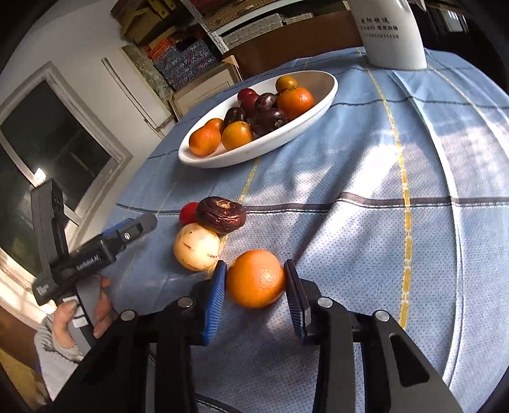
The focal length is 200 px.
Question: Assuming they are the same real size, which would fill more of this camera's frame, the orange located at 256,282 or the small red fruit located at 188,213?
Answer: The orange.

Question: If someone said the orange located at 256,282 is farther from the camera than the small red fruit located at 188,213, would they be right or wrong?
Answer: Wrong.

